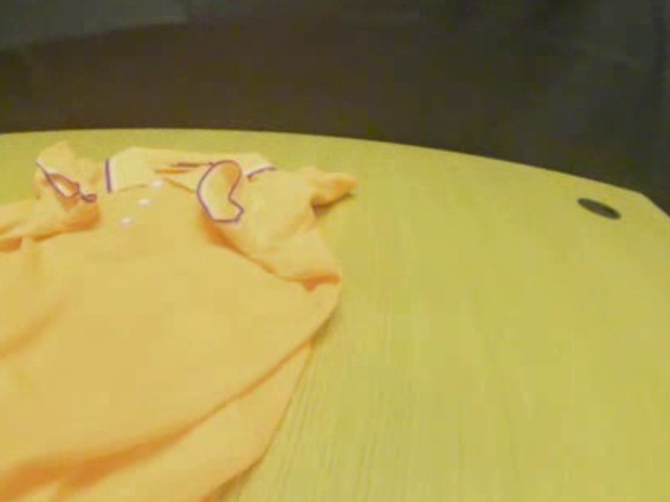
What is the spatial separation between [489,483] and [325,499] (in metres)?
0.073

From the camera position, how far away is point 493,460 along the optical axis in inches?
8.05

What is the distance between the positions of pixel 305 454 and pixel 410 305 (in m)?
0.142

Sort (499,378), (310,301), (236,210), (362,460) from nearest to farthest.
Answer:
(362,460)
(499,378)
(310,301)
(236,210)

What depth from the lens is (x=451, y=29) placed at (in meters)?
0.625

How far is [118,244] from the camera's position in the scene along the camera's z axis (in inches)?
13.20

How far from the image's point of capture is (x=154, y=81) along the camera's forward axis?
69.6cm

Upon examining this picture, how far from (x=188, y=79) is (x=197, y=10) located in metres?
0.120

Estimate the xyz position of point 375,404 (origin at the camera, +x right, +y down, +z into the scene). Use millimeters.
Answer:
(22, 76, 228)

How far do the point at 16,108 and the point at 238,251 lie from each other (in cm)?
64.7

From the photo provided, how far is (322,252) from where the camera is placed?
1.138 feet

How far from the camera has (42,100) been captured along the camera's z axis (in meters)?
0.714

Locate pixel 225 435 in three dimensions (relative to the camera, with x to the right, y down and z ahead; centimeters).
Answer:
(-4.1, 8.3, 19.2)

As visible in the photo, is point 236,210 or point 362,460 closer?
point 362,460

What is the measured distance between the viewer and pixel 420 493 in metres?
0.183

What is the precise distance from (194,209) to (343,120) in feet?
1.196

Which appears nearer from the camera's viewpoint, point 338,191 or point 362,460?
point 362,460

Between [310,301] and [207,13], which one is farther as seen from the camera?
[207,13]

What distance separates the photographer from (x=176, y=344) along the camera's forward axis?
0.796 ft

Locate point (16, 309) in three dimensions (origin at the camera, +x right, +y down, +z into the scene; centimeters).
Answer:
(-17.5, 3.4, 24.6)

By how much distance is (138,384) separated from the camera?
20.9 cm

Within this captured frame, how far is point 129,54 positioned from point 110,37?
0.142ft

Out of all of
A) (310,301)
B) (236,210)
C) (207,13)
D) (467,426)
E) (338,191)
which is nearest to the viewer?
(467,426)
